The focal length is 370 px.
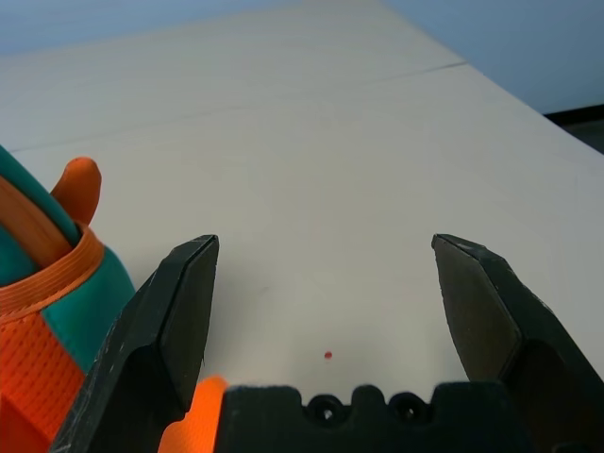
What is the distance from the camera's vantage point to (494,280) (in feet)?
0.29

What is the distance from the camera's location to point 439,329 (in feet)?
0.67

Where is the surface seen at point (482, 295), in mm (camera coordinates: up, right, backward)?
(-17, 46, -91)

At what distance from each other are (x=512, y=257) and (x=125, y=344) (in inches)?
9.36

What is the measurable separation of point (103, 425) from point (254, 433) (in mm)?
25

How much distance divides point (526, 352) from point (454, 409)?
0.03 meters

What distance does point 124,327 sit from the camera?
77 millimetres

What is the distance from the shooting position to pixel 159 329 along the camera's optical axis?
7.6cm

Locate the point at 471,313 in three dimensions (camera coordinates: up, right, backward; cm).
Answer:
(-2.3, 4.6, -9.6)

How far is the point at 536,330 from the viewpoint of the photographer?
0.07m

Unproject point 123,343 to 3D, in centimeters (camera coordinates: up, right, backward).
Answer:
(-2.3, -3.4, -7.3)

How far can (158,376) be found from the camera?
0.07 m

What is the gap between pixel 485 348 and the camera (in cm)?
8.8

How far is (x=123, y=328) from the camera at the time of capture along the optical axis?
3.02 inches

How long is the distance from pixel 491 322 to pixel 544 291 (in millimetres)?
162

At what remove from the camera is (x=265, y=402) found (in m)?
0.06
